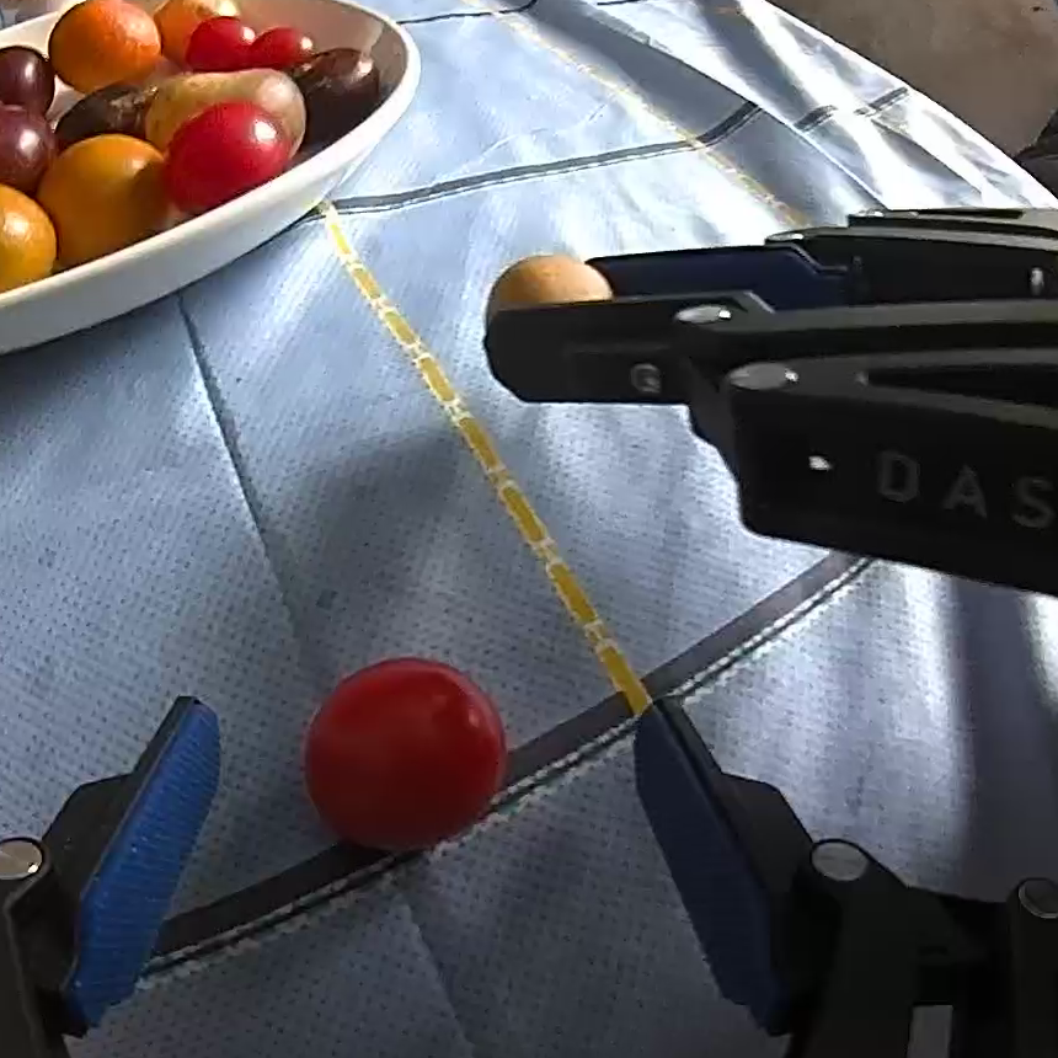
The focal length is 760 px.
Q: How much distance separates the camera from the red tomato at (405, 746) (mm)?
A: Around 102 millimeters.
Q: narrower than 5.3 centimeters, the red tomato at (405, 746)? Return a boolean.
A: True
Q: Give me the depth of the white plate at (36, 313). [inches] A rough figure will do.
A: The white plate at (36, 313) sits about 6 inches away.
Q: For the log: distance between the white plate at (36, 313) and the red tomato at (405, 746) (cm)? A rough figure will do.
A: About 12 centimeters apart.
